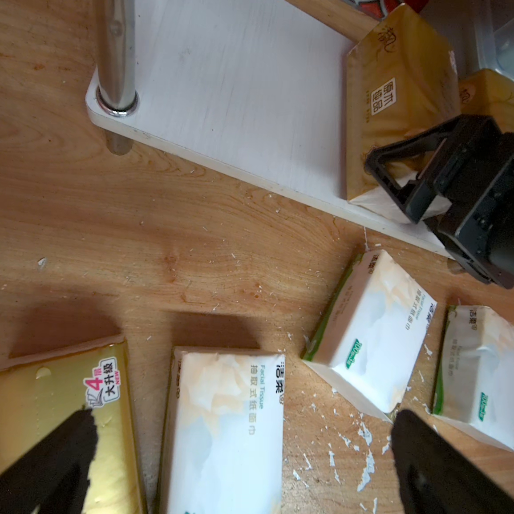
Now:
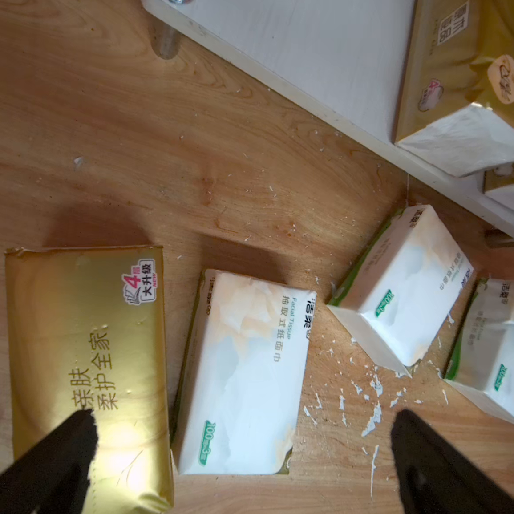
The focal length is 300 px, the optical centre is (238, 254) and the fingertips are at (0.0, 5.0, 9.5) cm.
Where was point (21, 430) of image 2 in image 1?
out of view
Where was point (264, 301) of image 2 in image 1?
[232, 374]
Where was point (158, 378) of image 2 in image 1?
[128, 479]
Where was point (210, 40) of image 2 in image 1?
[155, 141]
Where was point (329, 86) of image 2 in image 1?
[271, 162]
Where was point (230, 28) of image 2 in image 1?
[172, 129]
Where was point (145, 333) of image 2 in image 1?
[111, 434]
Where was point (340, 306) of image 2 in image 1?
[313, 361]
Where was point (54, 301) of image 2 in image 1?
[15, 420]
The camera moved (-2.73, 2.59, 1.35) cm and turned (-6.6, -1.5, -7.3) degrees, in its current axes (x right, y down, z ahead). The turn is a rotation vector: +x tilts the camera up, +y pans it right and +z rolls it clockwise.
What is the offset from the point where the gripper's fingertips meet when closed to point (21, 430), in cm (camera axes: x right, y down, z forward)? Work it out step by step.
Match in image 1: out of view, so can't triangulate
Depth by eye: about 15.8 cm
Right of the camera: about -11.5 cm
Down from the camera: about 8.7 cm
From the fingertips = (right, down, depth) - fingertips = (-11.5, 8.7, 15.8) - (0.0, 5.0, 9.5) = (-11.5, 3.7, 6.3) cm
Would closing now pinch that exact spot? no
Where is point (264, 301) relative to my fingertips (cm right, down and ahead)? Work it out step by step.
Match in image 1: (232, 374)
Lens distortion: small
With the camera's turn undone = (232, 374) rotated by (6.6, 1.5, 7.3) degrees = (227, 334)
Parallax in x = 227 - 264 = -37 px
Pixels from centre = 227 - 238 = -11 px
Depth = (focal length * move right - pixels from centre * move ahead) / parallax = (300 * (-2.73) - (-11) * 1.35) / (-37) = (-819 - (-14.85)) / (-37) = -804.15 / (-37) = 21.7 cm
Right of the camera: about 1.9 cm
Down from the camera: about 3.2 cm
From the fingertips = (right, down, depth) - fingertips = (1.9, 3.2, 21.7) - (0.0, 5.0, 9.5) = (1.9, -1.8, 12.2) cm
Would closing now pinch that exact spot? no
